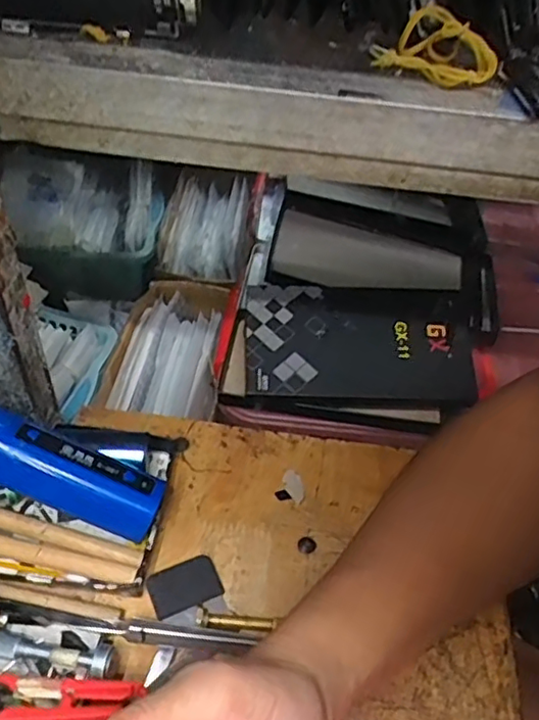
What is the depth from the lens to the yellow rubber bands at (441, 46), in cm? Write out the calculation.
Edges: (374, 44), (492, 79)
True size parallel to the image plane ~ 5.4 cm
Apparent size = sqrt((492 - 374)**2 + (79 - 44)**2) = 123 px
Focal length ~ 630 px
Distance from the camera = focal length * true size / apparent size = 630 * 5.4 / 123 = 27.7 cm
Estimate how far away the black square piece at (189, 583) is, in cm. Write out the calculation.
Edges: (150, 600), (218, 573)
True size parallel to the image plane ~ 4.2 cm
Apparent size = sqrt((218 - 150)**2 + (600 - 573)**2) = 73 px
Distance from the camera = focal length * true size / apparent size = 630 * 4.2 / 73 = 36.2 cm
